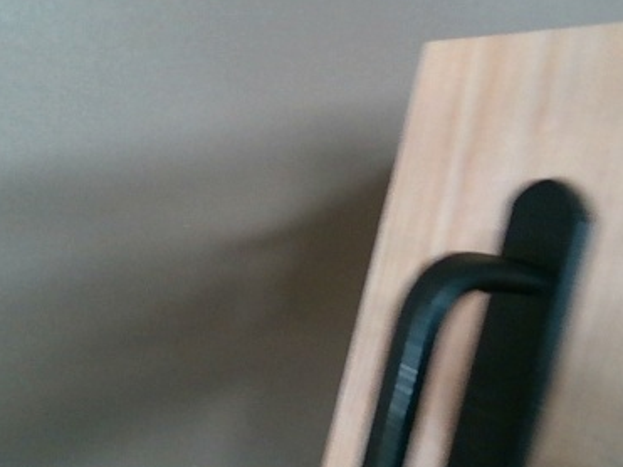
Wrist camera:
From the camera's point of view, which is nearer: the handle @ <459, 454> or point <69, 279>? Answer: The handle @ <459, 454>
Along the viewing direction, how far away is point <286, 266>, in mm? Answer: Approximately 402 mm
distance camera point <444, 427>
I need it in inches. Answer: Approximately 7.1 in
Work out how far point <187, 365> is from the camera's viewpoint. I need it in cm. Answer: Approximately 39.4 cm
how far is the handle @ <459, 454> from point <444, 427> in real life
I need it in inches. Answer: Approximately 0.4 in
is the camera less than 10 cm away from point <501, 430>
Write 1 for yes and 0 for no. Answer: 0
